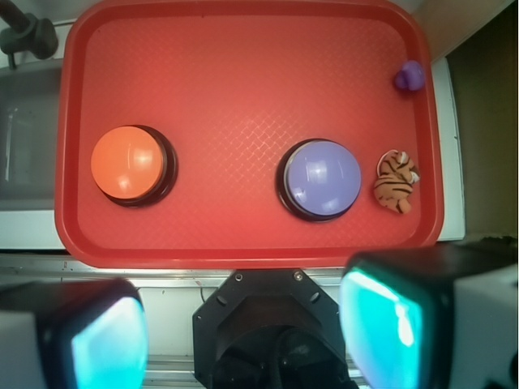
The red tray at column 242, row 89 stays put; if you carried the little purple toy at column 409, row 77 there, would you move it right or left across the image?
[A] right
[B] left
B
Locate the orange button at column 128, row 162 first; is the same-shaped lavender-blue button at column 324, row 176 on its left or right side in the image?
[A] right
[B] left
A
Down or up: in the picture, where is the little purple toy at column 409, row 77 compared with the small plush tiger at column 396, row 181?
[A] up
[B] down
A
